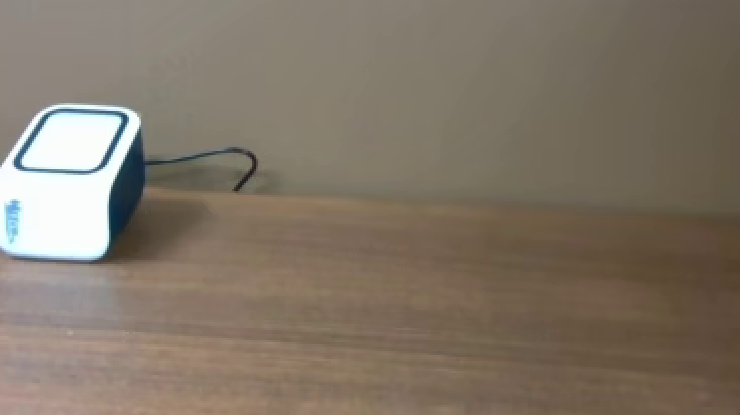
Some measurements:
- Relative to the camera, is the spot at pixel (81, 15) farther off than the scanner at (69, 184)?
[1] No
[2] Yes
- [2] Yes
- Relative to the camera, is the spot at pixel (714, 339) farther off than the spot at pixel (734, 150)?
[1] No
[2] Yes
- [1] No
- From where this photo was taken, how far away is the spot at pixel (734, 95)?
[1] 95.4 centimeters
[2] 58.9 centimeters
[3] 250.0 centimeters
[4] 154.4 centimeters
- [2] 58.9 centimeters
